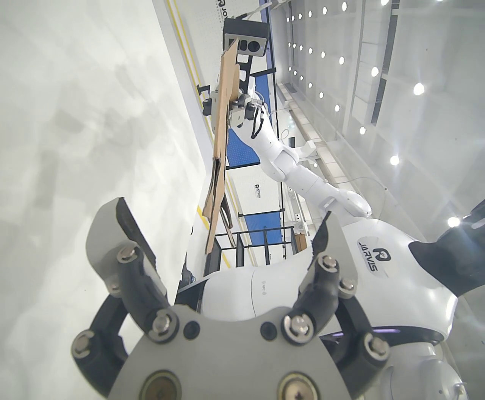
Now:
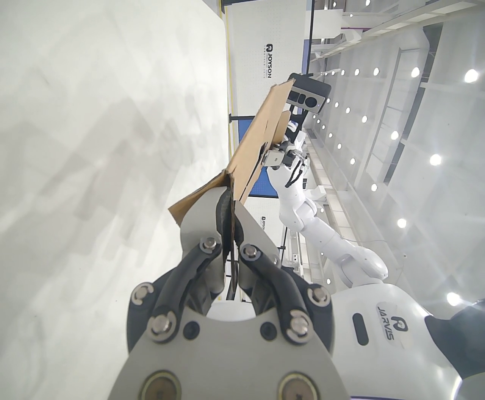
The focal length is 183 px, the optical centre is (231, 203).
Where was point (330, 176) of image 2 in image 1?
[317, 128]
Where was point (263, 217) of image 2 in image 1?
[256, 185]
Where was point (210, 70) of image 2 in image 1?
[144, 39]
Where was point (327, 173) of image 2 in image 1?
[313, 126]
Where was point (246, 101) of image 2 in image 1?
[211, 66]
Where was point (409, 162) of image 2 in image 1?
[393, 97]
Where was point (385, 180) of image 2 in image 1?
[373, 120]
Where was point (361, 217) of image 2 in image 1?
[354, 164]
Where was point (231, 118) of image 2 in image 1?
[200, 89]
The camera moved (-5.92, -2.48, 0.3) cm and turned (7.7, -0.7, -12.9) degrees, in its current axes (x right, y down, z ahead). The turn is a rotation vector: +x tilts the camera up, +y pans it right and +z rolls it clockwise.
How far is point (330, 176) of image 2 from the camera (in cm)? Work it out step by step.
In image 1: (317, 128)
Lens distortion: small
With the camera's turn undone = (317, 128) rotated by (-7.7, 0.7, 12.9) degrees = (328, 175)
Parallax in x = 328 - 330 = -2 px, too small to triangulate
Depth ~ 601.4 cm
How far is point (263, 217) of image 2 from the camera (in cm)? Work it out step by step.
In image 1: (256, 185)
Lens distortion: small
With the camera's turn undone = (256, 185) rotated by (-7.7, 0.7, 12.9) degrees = (259, 216)
Parallax in x = 259 - 263 = -4 px, too small to triangulate
Depth ~ 384.1 cm
